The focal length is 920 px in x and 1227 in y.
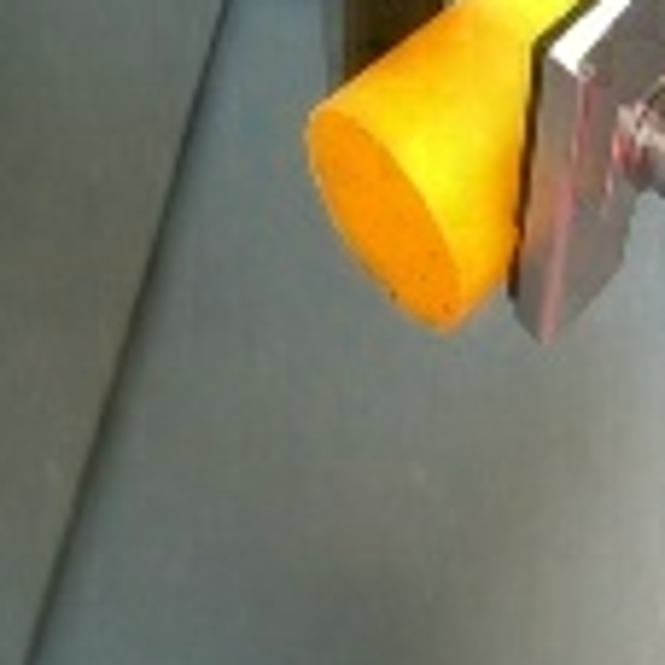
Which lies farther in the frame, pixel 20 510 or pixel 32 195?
pixel 32 195

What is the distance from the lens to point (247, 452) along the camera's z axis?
255 millimetres

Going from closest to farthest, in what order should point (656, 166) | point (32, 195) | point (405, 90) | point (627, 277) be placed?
point (656, 166)
point (405, 90)
point (32, 195)
point (627, 277)

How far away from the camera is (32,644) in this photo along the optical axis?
229 mm

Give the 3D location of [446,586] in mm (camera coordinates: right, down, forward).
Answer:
(30, 49, 234)

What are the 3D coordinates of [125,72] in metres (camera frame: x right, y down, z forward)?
(-0.064, -0.061, 0.295)

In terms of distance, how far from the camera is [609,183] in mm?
125

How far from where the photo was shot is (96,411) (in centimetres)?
25.3

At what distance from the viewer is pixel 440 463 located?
0.252m

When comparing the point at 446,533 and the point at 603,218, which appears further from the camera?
the point at 446,533

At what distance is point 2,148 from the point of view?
0.825 ft

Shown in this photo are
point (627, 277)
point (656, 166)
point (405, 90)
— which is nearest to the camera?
point (656, 166)

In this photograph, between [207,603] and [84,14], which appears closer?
[207,603]

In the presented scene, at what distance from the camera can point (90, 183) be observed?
272mm

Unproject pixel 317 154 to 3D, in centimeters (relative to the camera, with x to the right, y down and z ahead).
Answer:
(-0.2, -2.2, 15.0)

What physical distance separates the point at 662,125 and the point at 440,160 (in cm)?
3.2

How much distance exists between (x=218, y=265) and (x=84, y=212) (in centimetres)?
4.3

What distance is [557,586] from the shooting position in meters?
0.233

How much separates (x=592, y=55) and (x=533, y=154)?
17 millimetres

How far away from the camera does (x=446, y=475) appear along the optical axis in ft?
0.822

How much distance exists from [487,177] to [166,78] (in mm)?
196

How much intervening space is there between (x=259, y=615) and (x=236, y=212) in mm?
109
